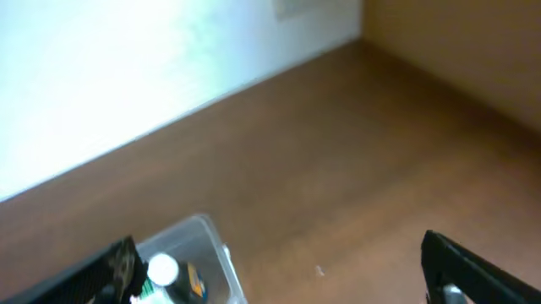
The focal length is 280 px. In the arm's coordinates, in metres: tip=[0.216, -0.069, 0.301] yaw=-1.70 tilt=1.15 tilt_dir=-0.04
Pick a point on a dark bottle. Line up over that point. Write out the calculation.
Dark bottle: at (162, 270)
Spot straight below the gripper: below the image
Gap right in the image ≈ -0.159 m
Gap up in the image ≈ 0.061 m
Image right, in the arm's axes = (cos(yaw), sin(yaw)) = (cos(-1.70), sin(-1.70)) = (-0.129, -0.992)
Image up, in the arm's axes = (-sin(yaw), cos(yaw)) = (0.992, -0.129)
Move = gap right * image right + gap up * image up = -0.159 * (-0.129, -0.992) + 0.061 * (0.992, -0.129) = (0.081, 0.150) m
Target = tip + move = (0.216, -0.069) + (0.081, 0.150) = (0.297, 0.081) m
Length of the move = sqrt(0.081^2 + 0.150^2) = 0.170 m
Lined up before the move (within 0.02 m)? 0.170 >= 0.02, so no
